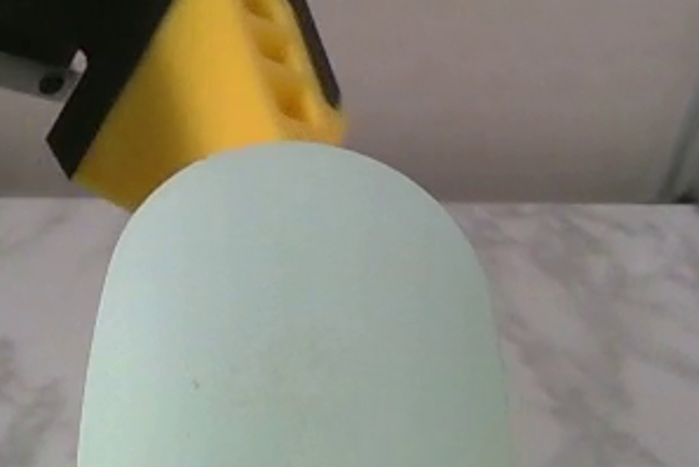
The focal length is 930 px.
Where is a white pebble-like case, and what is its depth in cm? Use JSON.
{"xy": [296, 463], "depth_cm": 8.1}
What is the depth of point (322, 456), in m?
0.08
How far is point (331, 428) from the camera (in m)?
0.08
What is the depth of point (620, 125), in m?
0.87
